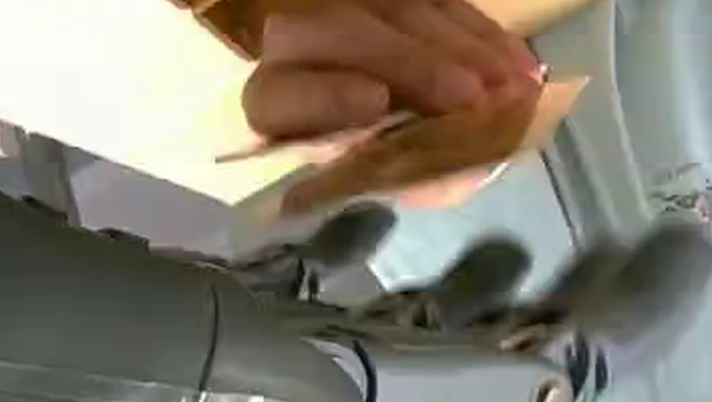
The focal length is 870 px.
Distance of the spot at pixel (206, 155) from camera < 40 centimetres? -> No
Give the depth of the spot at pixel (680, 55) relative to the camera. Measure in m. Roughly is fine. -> 0.64 metres
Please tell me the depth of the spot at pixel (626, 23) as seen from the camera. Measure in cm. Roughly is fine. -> 65 centimetres
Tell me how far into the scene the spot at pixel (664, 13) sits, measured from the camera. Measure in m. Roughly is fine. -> 0.64 metres
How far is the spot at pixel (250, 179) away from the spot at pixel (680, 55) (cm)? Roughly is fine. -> 36 centimetres
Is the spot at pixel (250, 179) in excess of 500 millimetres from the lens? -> Yes
